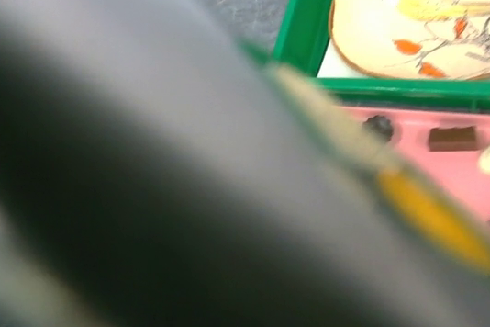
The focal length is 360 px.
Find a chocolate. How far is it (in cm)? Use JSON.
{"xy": [451, 139], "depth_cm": 30.1}
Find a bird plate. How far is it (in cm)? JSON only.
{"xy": [424, 3], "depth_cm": 34.5}
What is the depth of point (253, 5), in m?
0.508
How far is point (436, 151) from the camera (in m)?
0.316
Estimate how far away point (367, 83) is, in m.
0.315
